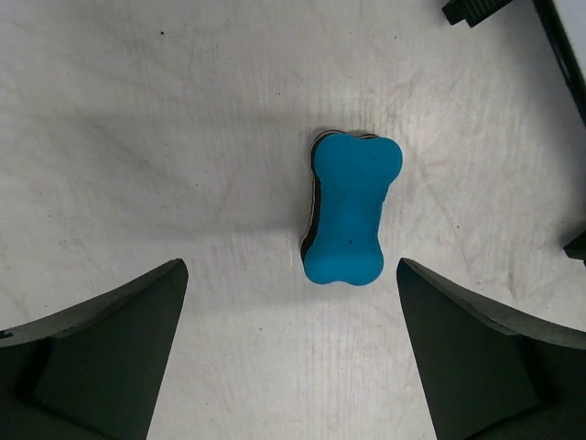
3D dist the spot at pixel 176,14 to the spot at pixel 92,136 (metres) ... 0.065
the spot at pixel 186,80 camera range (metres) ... 0.156
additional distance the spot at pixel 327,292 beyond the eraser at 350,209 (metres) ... 0.036
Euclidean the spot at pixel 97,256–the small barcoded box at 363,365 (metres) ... can't see any small barcoded box
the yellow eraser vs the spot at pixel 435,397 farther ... not in the image
